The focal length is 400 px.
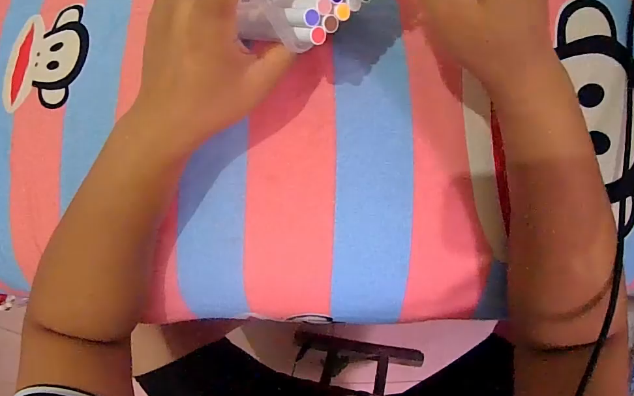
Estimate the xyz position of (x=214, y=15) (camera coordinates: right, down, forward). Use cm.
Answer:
(-4.6, -8.6, 17.1)

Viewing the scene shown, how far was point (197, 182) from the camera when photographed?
283mm

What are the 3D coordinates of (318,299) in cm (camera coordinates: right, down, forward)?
(0.2, 7.5, 29.3)

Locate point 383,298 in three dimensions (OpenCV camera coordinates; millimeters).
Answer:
(50, 73, 286)

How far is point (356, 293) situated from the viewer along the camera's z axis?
0.287 meters

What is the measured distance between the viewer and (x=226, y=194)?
0.280 meters

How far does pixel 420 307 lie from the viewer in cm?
28.9

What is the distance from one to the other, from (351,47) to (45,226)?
0.299 metres

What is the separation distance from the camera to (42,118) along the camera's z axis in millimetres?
292

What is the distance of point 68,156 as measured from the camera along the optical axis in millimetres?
295

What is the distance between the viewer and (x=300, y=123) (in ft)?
0.906

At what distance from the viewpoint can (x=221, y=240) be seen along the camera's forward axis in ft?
0.925

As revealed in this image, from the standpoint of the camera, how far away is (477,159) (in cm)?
26.4

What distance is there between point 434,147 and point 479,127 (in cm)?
3.8

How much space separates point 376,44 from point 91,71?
0.792 ft
